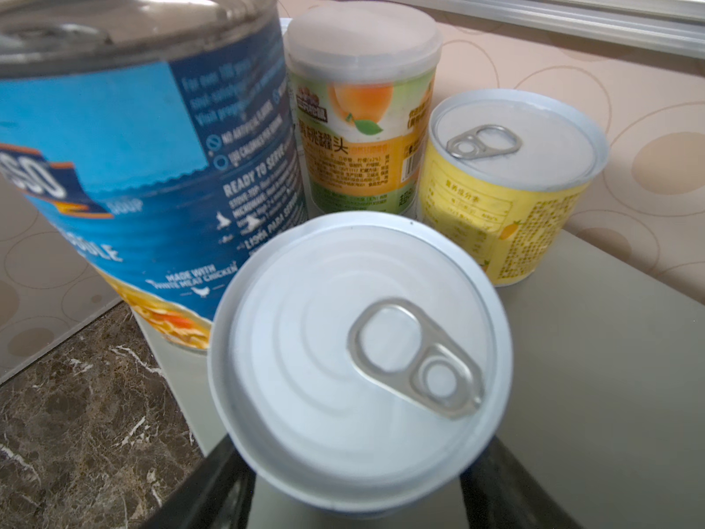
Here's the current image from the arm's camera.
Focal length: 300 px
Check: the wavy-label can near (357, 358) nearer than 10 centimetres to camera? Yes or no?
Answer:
yes
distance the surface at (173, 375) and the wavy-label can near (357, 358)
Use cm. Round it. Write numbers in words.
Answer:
ten centimetres
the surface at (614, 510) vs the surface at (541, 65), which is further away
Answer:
the surface at (541, 65)
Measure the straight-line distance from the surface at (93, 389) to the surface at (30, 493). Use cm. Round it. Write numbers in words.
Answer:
twelve centimetres
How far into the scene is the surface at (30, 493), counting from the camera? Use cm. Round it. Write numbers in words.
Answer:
forty centimetres
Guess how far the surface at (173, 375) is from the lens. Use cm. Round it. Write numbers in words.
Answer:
thirteen centimetres
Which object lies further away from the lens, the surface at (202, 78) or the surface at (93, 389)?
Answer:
the surface at (93, 389)
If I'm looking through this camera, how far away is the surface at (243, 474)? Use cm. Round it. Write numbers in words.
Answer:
eight centimetres
